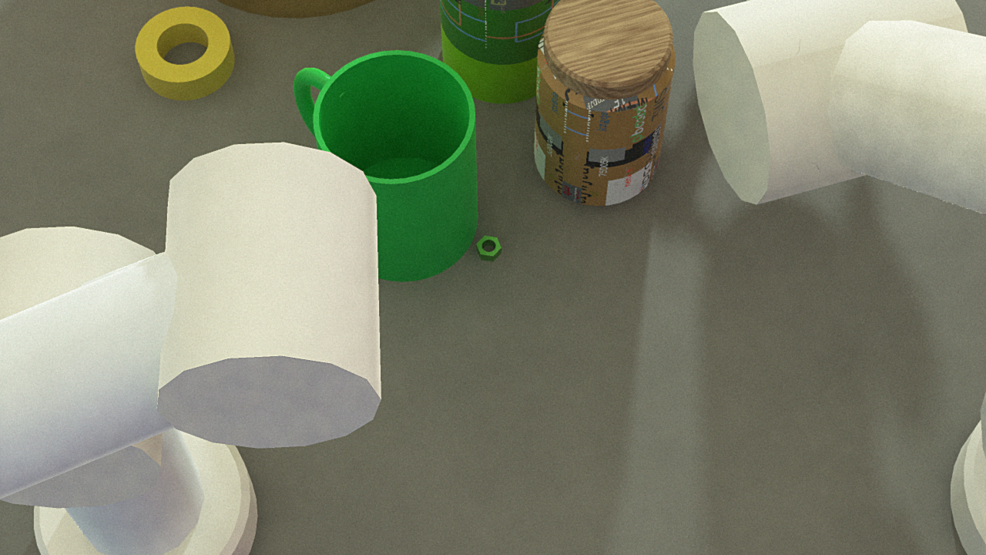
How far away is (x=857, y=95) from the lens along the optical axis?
708 millimetres

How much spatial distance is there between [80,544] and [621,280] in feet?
1.089

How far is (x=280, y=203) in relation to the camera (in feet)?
1.885

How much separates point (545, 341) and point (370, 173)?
15.2 centimetres

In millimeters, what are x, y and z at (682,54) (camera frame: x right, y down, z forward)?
(119, -141, 962)

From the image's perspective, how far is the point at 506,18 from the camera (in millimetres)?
871

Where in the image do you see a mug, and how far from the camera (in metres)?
(400, 139), 0.904 metres

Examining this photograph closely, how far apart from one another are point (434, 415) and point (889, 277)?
10.85 inches

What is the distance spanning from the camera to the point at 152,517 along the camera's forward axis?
0.728 metres

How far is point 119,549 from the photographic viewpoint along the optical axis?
751 millimetres

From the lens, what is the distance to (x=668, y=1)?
983 mm

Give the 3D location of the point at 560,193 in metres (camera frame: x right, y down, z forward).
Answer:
(0.040, -0.049, 0.904)

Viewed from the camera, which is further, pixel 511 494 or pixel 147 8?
pixel 147 8

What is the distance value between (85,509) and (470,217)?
0.280 m

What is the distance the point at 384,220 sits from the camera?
0.825 m

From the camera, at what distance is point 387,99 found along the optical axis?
867 mm

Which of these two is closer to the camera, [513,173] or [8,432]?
[8,432]

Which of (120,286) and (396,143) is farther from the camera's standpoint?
(396,143)
